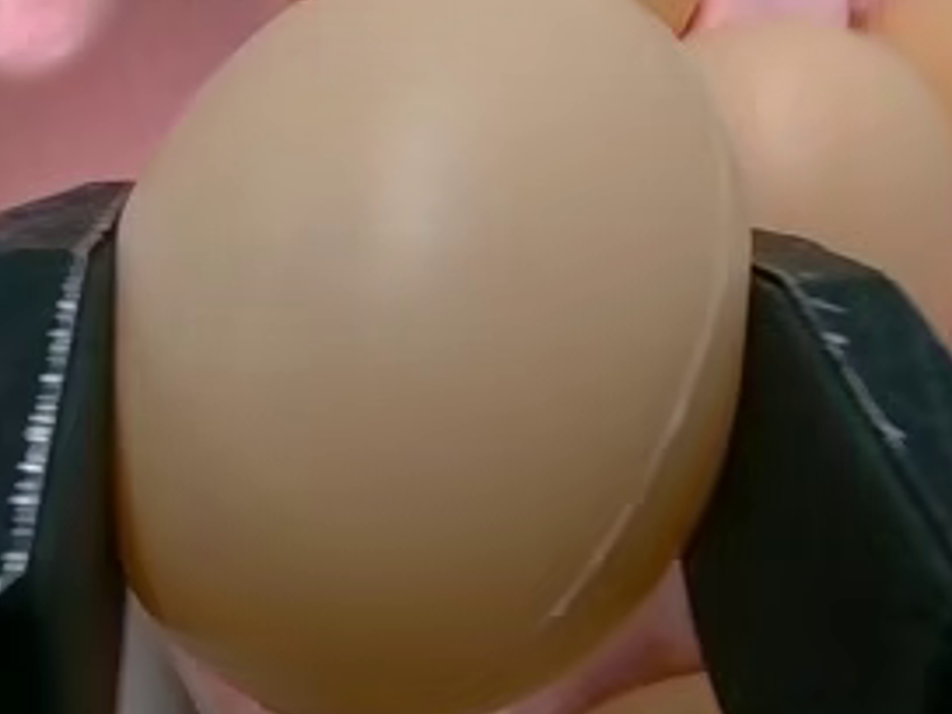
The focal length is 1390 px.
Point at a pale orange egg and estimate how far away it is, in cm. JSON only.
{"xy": [432, 323], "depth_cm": 7.2}
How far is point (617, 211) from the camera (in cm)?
7.6
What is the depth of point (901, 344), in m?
0.074
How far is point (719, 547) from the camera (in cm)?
8.3
